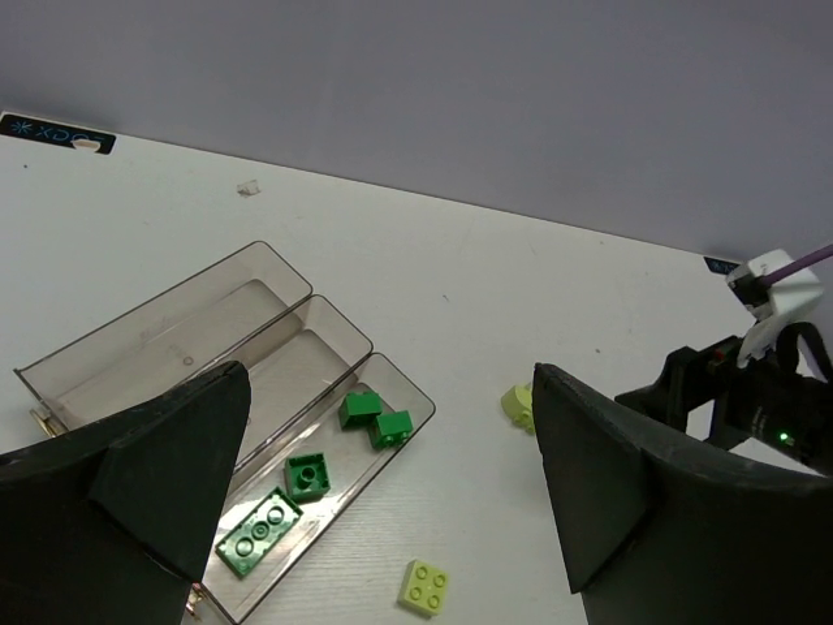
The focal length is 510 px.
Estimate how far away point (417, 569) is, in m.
0.412
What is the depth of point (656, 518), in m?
0.074
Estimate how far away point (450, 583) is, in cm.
43.3
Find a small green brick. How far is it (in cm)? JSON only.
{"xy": [421, 595], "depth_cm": 40.0}
